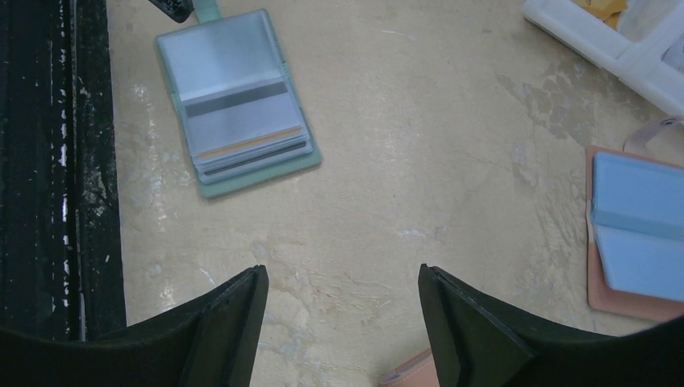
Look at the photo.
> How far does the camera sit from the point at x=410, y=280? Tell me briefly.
The distance from the camera to the point at x=410, y=280 is 29.3 centimeters.
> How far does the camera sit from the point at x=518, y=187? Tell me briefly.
The distance from the camera to the point at x=518, y=187 is 32.9 centimeters.
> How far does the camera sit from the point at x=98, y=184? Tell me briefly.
The distance from the camera to the point at x=98, y=184 is 28.1 centimeters.
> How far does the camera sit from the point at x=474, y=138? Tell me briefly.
The distance from the camera to the point at x=474, y=138 is 33.6 centimeters.
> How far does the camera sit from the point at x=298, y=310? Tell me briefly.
The distance from the camera to the point at x=298, y=310 is 27.6 centimeters.
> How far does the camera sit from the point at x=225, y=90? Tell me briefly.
The distance from the camera to the point at x=225, y=90 is 29.9 centimeters.
